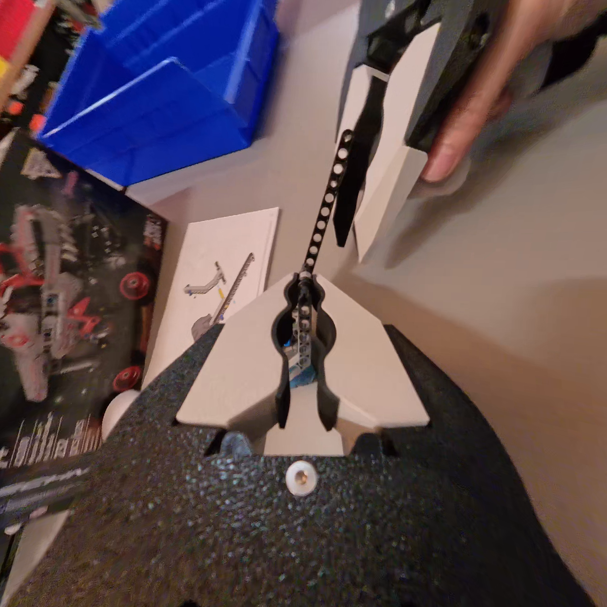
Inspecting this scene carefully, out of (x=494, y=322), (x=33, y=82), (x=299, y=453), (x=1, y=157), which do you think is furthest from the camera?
(x=33, y=82)

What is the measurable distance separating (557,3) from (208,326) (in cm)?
27.7

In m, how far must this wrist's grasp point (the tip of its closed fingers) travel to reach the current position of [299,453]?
0.12

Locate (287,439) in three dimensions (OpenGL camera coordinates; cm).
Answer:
(-1.1, -9.9, -18.5)

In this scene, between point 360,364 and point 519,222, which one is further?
point 519,222

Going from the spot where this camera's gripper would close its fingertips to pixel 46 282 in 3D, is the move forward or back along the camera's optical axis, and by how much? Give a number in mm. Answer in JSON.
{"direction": "forward", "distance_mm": 59}

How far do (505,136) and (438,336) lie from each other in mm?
146

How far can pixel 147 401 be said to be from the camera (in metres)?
0.07

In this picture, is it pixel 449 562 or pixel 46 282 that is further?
pixel 46 282

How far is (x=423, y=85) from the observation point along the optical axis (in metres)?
0.10

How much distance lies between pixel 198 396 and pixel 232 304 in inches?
6.98

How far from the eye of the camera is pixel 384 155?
12.3cm

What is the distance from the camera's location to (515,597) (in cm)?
3.7

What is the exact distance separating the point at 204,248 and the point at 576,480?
32.0 centimetres

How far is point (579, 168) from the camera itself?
151 mm

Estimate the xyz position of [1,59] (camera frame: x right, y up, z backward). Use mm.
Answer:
(-1380, 1115, -1164)

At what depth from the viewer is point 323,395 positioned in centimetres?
7.3

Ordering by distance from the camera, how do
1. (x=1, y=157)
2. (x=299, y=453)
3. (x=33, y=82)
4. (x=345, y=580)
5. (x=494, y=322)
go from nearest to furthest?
(x=345, y=580), (x=494, y=322), (x=299, y=453), (x=1, y=157), (x=33, y=82)

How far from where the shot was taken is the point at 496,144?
6.93 inches

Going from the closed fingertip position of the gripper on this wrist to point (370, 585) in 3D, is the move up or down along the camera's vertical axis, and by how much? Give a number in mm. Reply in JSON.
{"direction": "down", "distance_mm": 57}

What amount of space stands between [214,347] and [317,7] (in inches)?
17.59

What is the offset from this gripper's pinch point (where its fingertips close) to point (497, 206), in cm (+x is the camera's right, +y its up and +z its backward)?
(12.6, 4.8, -1.3)

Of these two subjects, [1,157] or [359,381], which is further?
[1,157]

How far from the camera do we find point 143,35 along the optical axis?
0.37 meters

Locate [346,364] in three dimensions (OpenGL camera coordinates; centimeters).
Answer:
(1.4, -1.9, -8.0)

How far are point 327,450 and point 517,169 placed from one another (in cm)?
22.4

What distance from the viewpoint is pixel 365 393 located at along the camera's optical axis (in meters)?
0.07
